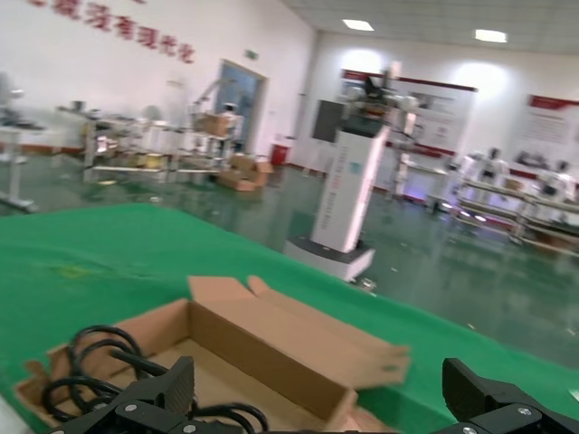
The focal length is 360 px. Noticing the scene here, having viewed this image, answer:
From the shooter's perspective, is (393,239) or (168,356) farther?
(393,239)

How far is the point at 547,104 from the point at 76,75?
6660 millimetres

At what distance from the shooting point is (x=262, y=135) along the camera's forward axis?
22.420 ft

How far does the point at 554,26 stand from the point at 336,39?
11.461ft

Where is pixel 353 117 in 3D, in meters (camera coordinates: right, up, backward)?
(0.431, 0.706, -2.472)

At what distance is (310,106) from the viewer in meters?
7.149

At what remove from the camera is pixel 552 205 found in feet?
17.113

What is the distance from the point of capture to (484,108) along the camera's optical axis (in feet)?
19.161

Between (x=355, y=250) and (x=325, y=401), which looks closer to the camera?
(x=325, y=401)

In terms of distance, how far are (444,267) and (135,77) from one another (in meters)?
4.465

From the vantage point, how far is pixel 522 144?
5.655 meters

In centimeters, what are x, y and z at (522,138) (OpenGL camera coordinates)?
(371.9, 129.4, -564.8)

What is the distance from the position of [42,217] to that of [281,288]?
52.8cm

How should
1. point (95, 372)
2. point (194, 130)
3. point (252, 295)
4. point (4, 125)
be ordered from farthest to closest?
point (194, 130)
point (4, 125)
point (252, 295)
point (95, 372)

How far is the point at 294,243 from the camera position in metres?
2.480

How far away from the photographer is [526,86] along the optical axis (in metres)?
5.560

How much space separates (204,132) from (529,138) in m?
5.070

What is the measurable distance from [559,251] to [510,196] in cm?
105.5

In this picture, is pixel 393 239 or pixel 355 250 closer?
pixel 355 250

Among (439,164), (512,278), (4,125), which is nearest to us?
(4,125)

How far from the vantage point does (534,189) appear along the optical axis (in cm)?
556.2

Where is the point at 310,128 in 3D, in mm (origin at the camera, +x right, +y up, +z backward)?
(390, 1827, -7176)

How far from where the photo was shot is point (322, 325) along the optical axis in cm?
57.6
